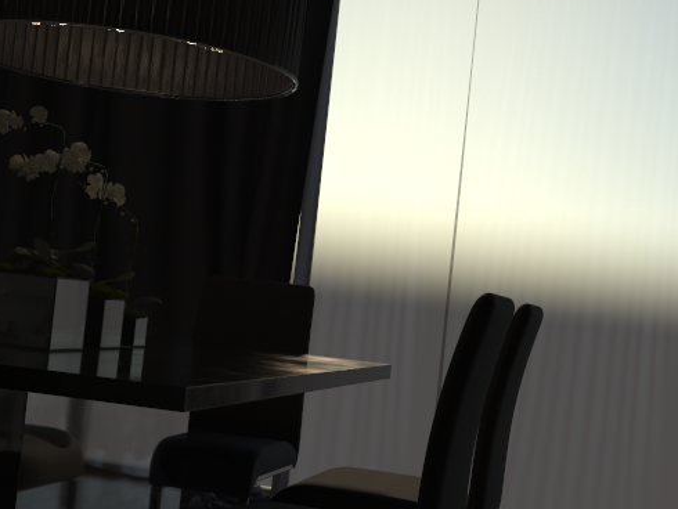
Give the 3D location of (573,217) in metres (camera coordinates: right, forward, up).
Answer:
(1.03, 5.32, 0.16)

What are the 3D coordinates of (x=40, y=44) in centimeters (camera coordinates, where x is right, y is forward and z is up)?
(-66, 275, 47)

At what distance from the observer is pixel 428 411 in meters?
5.37

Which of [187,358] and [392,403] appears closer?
[187,358]

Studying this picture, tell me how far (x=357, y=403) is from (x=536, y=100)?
156cm

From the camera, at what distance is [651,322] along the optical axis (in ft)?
17.1

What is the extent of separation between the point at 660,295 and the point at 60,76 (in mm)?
3006

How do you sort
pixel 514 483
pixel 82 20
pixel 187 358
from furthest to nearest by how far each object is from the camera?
pixel 514 483 > pixel 187 358 > pixel 82 20

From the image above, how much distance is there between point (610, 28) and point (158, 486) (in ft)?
10.7

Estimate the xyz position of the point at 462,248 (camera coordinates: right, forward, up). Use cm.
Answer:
(55, 539, 3)

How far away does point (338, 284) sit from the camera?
5.51m

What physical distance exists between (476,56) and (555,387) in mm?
1510

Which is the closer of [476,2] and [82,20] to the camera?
[82,20]

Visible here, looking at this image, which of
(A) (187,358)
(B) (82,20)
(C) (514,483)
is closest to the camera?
(B) (82,20)

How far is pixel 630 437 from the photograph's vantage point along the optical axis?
5262 millimetres

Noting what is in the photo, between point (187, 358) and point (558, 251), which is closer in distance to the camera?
point (187, 358)

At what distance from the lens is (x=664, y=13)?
5329 millimetres

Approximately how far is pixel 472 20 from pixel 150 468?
10.1 feet

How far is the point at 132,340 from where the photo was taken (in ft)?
9.61

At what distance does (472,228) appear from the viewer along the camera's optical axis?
5.41m

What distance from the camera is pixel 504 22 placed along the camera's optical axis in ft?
17.8

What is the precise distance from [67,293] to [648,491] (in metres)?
3.42

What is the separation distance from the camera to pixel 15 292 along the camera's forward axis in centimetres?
248
